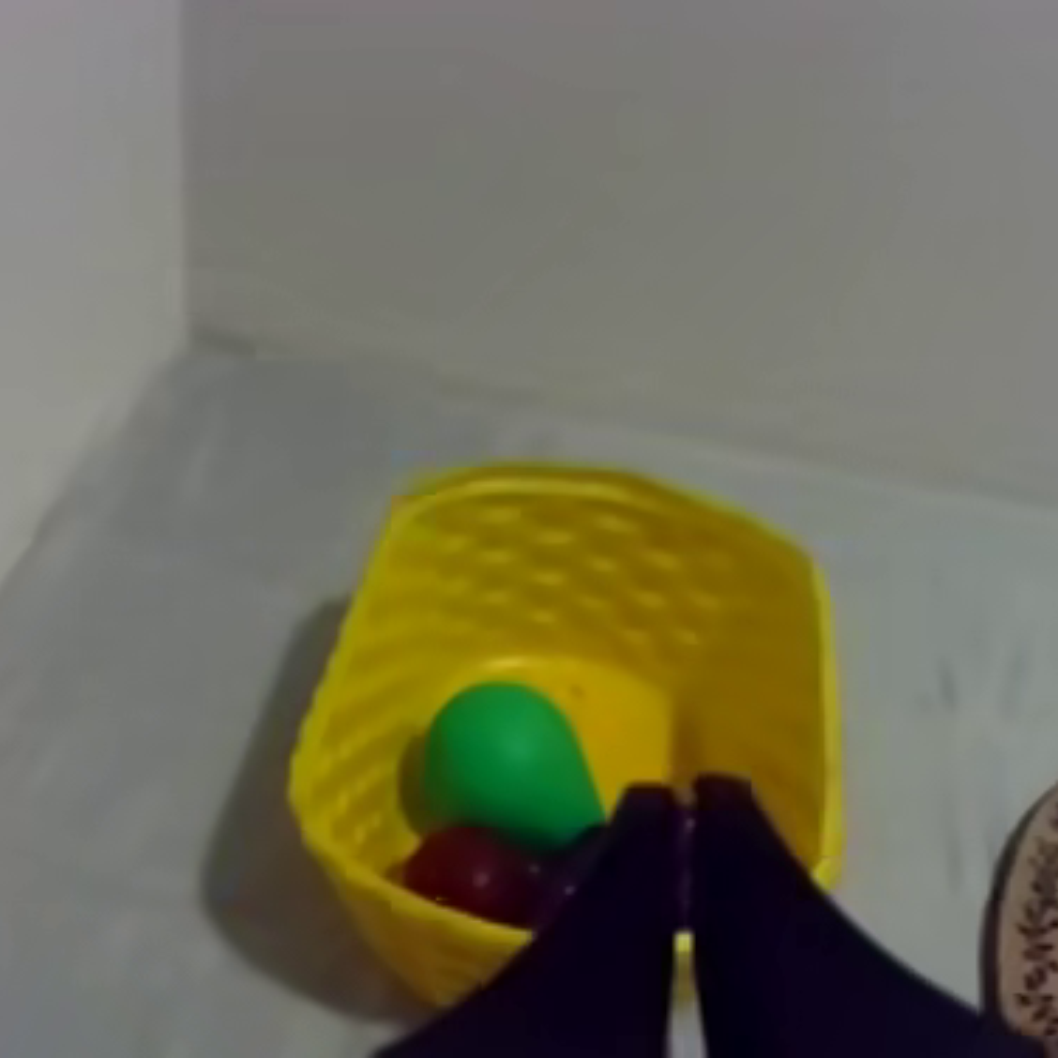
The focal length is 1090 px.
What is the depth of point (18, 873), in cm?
38.8
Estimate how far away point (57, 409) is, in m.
0.543
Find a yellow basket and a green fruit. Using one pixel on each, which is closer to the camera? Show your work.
Yellow basket: at (566, 578), depth ≈ 49.7 cm
Green fruit: at (507, 769), depth ≈ 40.7 cm
Comparison: 40.7 < 49.7
Answer: green fruit
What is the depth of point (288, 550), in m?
0.563
